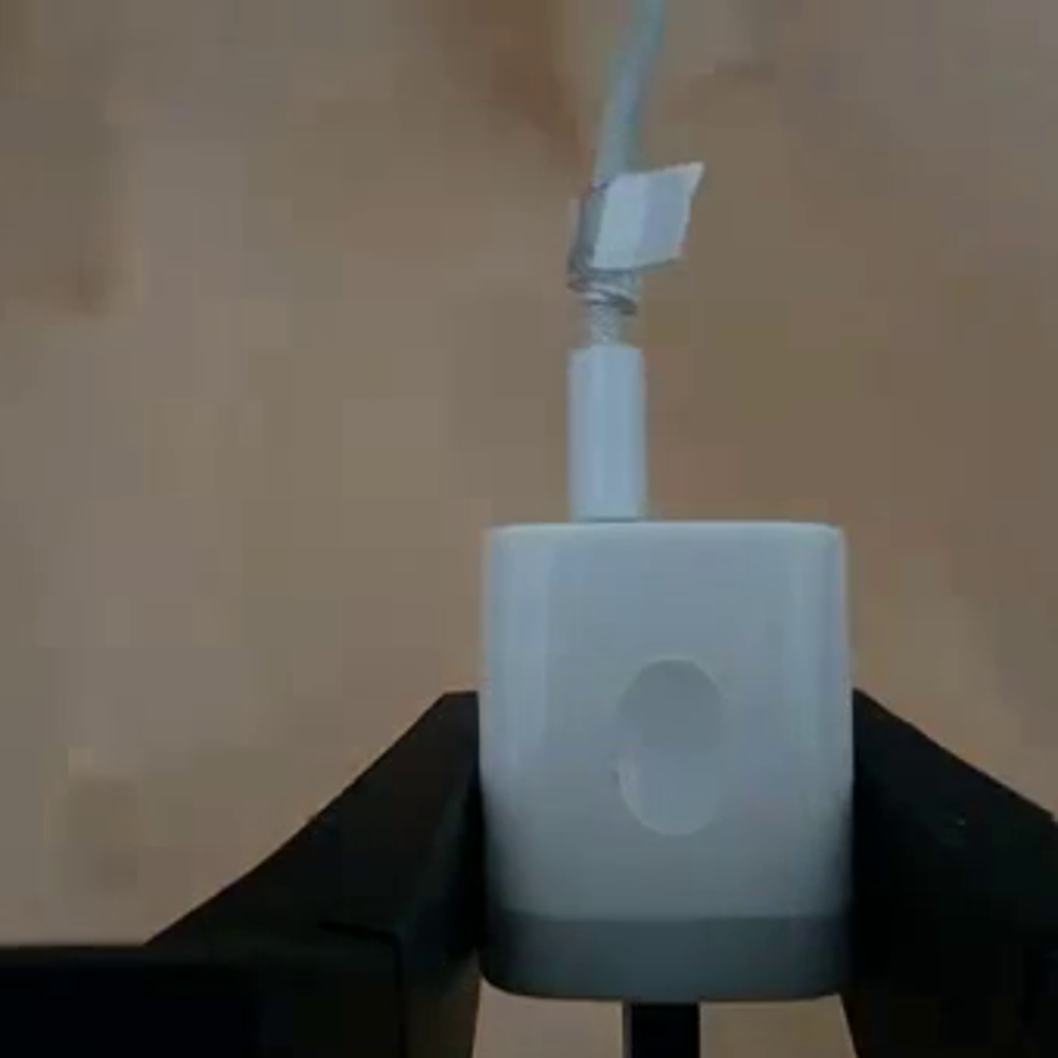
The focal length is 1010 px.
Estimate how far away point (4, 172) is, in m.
0.295
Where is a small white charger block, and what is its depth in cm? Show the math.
Location: (670, 664)
Edge pixels: (667, 524), (667, 1000)
Span in the image = 1000 − 524 = 476 px
Real span ≈ 3.9 cm
Depth = focal length × real span ÷ span in the image = 1010 × 3.9 ÷ 476 = 8.3 cm
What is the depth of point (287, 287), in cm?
24.4
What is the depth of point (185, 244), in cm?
26.1
